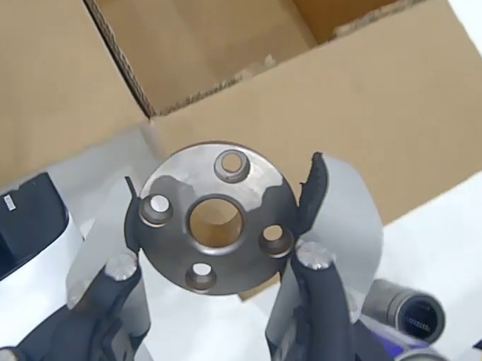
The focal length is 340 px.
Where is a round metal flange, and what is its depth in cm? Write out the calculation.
Pixel: (229, 187)
Edge pixels: (214, 294), (218, 143)
Size in the image = √((218 - 214)² + (294 - 143)²) = 151 px
Actual size ≈ 5.2 cm
Distance from the camera = focal length · actual size / size in the image = 340 · 5.2 / 151 = 11.7 cm
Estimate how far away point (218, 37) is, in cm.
37.6
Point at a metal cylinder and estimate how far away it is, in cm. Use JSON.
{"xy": [416, 314], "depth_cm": 30.1}
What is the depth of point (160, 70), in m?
0.367
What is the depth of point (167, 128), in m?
0.209
